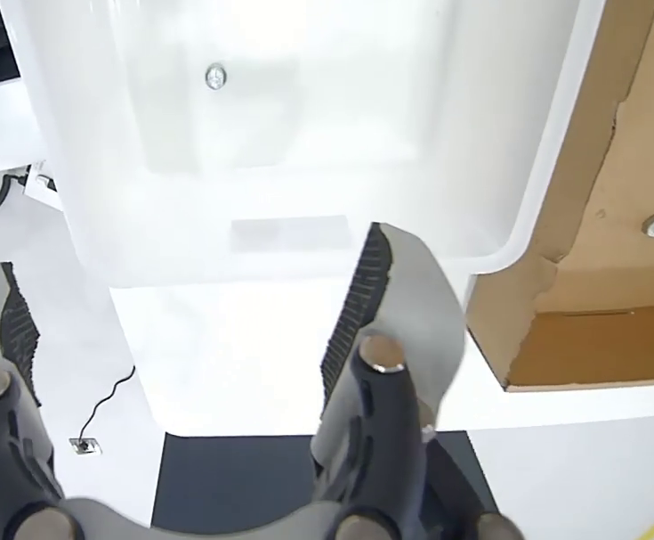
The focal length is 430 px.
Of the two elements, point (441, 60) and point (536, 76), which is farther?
point (441, 60)

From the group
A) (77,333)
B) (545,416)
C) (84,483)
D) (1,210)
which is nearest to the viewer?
(545,416)

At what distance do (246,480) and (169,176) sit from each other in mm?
898

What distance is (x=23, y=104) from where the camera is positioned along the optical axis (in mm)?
513

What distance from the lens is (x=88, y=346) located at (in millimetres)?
1307

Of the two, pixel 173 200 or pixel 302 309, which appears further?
pixel 302 309

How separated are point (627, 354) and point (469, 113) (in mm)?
210

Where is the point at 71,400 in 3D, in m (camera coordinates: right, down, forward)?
(-0.987, 0.520, 1.479)

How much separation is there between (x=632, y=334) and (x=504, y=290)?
12.4 cm

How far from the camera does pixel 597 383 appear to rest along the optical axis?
1.066ft

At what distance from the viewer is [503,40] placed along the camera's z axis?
245 millimetres

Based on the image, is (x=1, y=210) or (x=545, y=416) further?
(x=1, y=210)

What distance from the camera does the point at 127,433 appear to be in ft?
5.50

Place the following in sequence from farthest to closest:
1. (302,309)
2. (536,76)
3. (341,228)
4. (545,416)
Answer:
1. (545,416)
2. (302,309)
3. (341,228)
4. (536,76)

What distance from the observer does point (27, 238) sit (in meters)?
0.97

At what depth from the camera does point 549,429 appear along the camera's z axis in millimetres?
1950

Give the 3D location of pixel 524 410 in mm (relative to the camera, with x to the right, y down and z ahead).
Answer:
(180, 133, 456)

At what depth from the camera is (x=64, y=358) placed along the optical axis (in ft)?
4.34

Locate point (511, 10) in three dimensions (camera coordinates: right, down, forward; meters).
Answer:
(0.092, -0.131, 0.235)

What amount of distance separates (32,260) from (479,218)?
119.2 centimetres

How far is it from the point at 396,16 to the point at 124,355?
142.8 centimetres

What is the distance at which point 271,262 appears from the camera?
0.656 ft

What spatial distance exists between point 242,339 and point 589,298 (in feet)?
0.89
